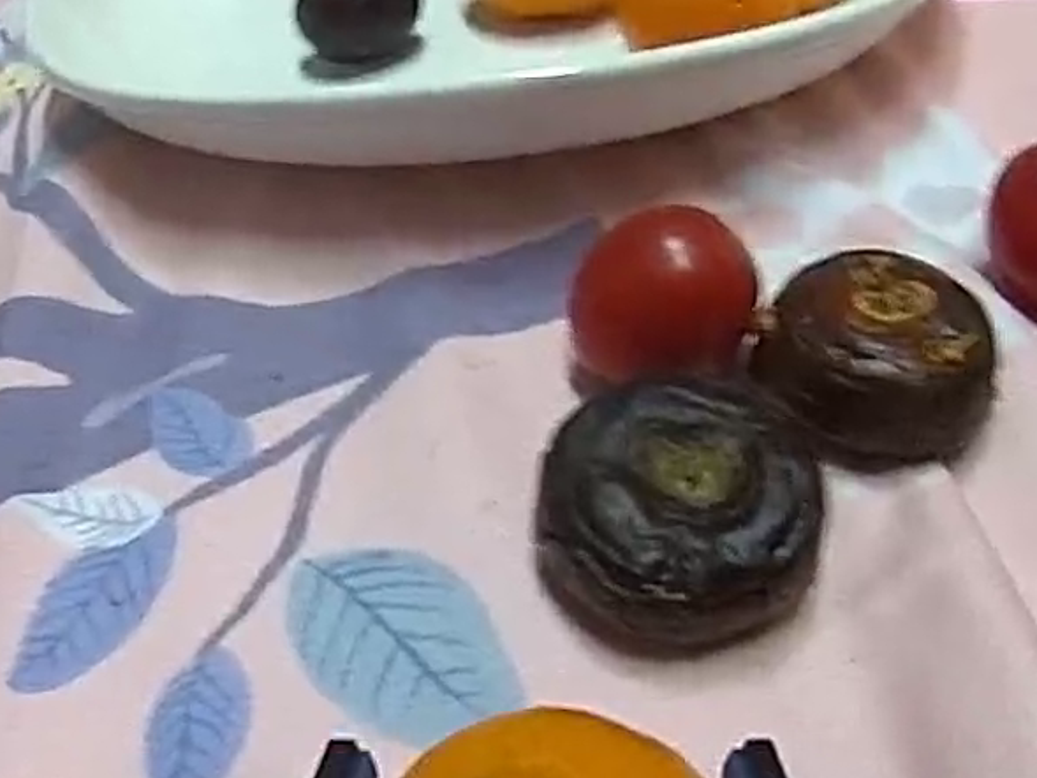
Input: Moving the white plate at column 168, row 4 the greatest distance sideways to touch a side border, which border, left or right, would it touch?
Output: right
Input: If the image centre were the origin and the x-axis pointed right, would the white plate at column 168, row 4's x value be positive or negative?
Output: negative
